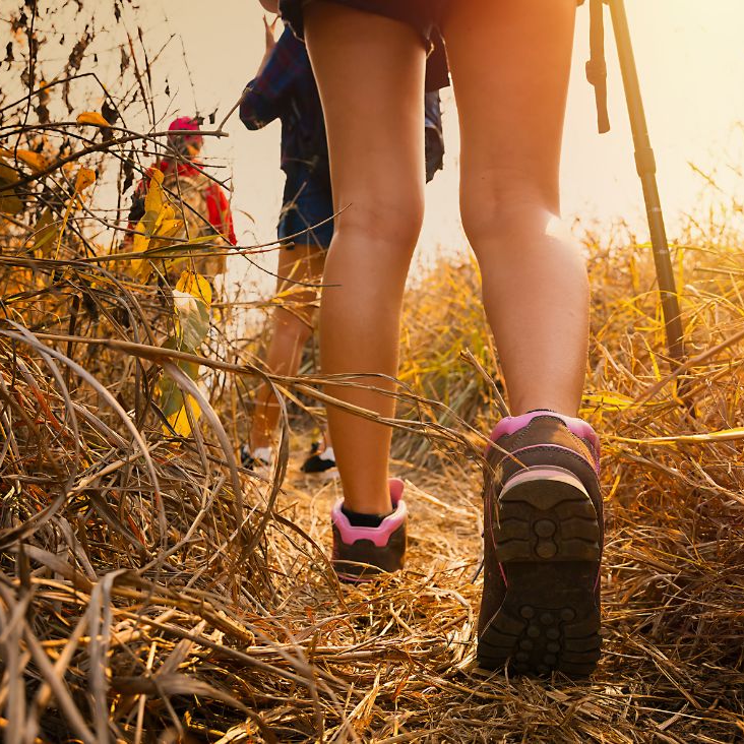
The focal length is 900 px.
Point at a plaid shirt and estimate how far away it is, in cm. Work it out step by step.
Location: (290, 107)
Endpoints: (275, 43), (312, 176)
Size in pixels = sqrt((312 - 275)**2 + (176 - 43)**2) = 138 px
True size ~ 40.4 cm
Distance = focal length * true size / size in pixels = 900 * 40.4 / 138 = 263.5 cm
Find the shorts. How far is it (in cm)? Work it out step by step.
Location: (307, 211)
Endpoints: (304, 173), (309, 245)
Size in pixels = sqrt((309 - 304)**2 + (245 - 173)**2) = 72 px
True size ~ 24.9 cm
Distance = focal length * true size / size in pixels = 900 * 24.9 / 72 = 311.2 cm
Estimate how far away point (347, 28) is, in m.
1.706
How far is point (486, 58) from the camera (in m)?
1.629
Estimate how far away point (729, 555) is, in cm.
153.4
